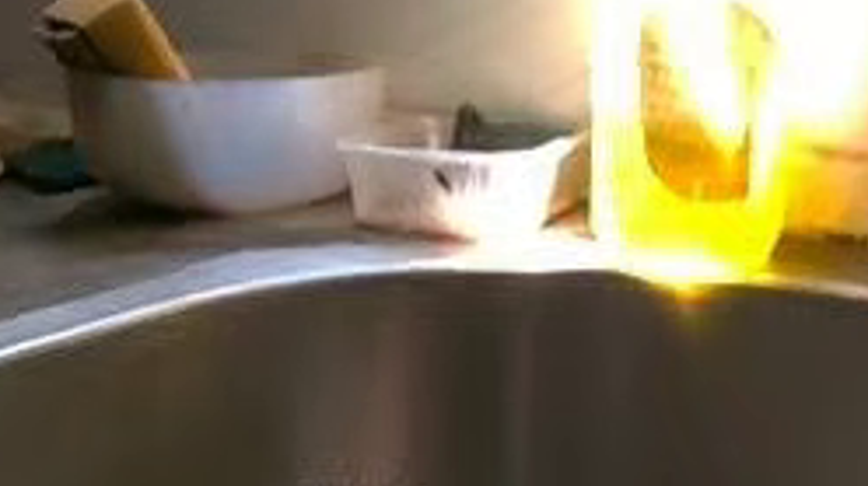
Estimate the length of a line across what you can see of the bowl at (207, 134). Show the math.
True size ≈ 11.2 cm
Endpoints: (75, 134), (362, 134)
Size in pixels = 362 - 75 = 287 px
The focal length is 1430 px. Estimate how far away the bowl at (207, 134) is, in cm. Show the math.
Depth = focal length * true size / size in pixels = 1430 * 11.2 / 287 = 55.8 cm
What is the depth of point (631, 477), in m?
0.51
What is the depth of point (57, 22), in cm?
55.0
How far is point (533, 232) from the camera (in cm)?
53.0
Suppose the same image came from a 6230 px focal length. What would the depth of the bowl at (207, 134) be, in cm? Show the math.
Depth = focal length * true size / size in pixels = 6230 * 11.2 / 287 = 243.1 cm
